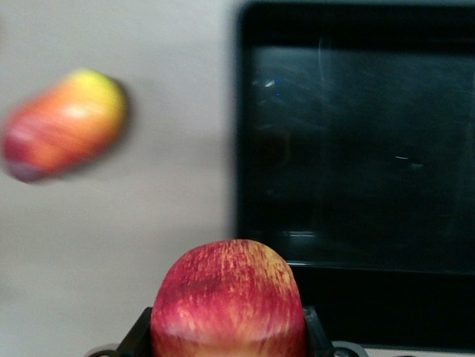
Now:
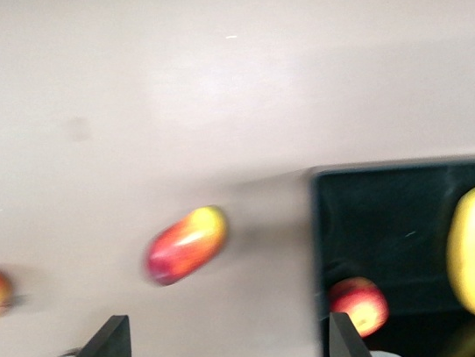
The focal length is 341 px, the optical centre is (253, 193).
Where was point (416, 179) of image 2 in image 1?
[425, 72]
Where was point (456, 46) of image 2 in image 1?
out of view
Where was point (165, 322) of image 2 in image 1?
[53, 241]
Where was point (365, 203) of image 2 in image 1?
[342, 102]
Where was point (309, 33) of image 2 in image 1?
out of view
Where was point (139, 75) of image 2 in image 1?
out of view
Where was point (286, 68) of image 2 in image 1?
out of view
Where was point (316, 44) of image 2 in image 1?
out of view
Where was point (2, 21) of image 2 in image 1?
out of view
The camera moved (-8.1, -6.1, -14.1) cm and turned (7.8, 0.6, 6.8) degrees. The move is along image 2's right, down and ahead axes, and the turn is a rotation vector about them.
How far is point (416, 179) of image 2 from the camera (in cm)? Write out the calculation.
In image 1: (425, 72)
Lens distortion: small
With the camera's turn undone = (425, 72) rotated by (-7.8, -0.6, -6.8) degrees = (402, 104)
Shift in y = 104 − 179 = -75 px
Pixels from centre = 104 − 193 = -89 px
Depth = (focal length × move down − pixels from centre × move ahead) / shift = (341 × (-6.1) − (-89) × (-14.1)) / (-75) = (-2080.1 − 1254.9) / (-75) = -3335 / (-75) = 44.5 cm
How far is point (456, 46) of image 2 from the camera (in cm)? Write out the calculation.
In image 1: out of view, so can't triangulate
Estimated depth ≈ 41.0 cm
